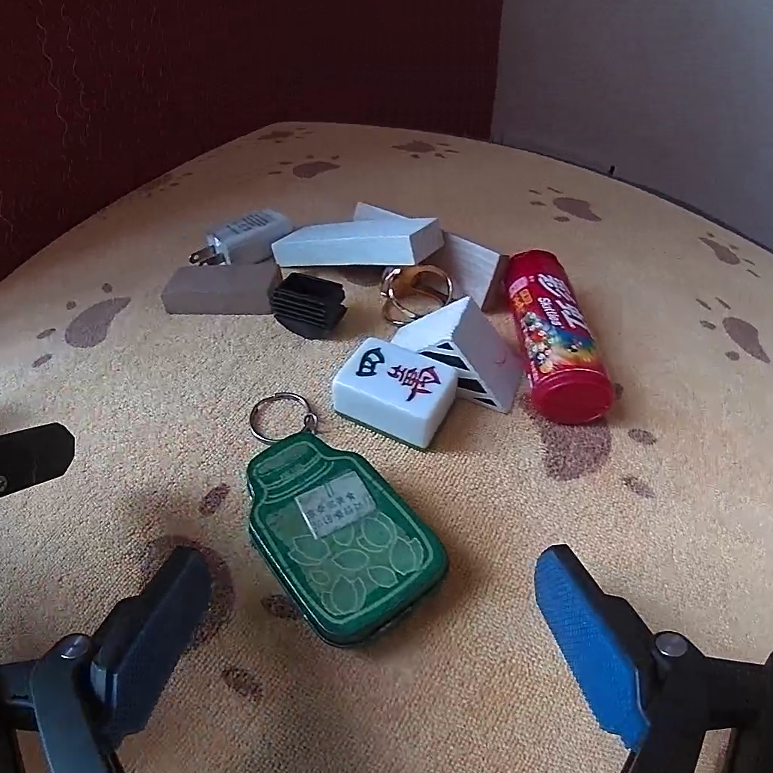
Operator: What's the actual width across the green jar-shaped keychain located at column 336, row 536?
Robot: approximately 0.043 m
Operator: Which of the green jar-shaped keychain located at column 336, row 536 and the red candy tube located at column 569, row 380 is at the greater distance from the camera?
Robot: the red candy tube
